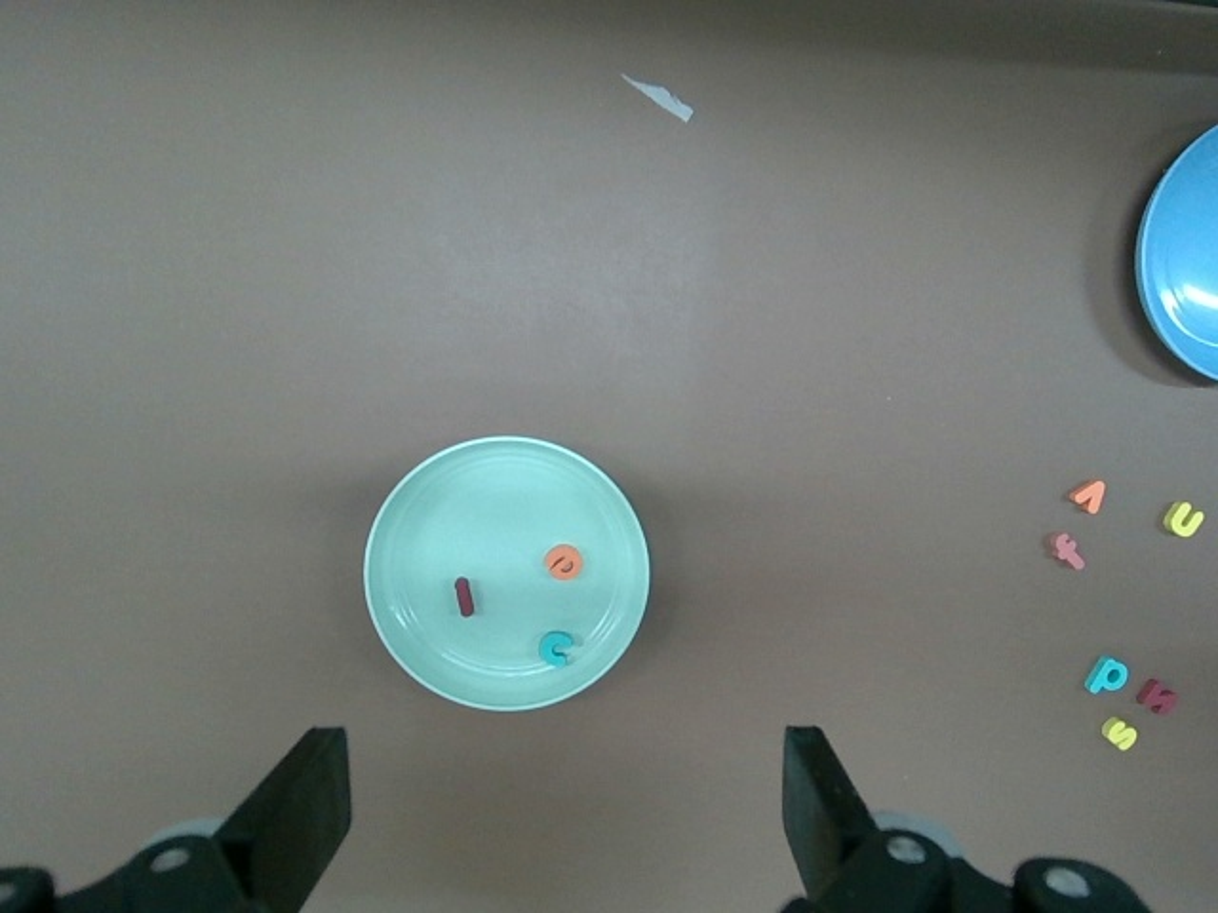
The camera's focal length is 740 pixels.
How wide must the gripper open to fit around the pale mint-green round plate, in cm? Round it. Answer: 20 centimeters
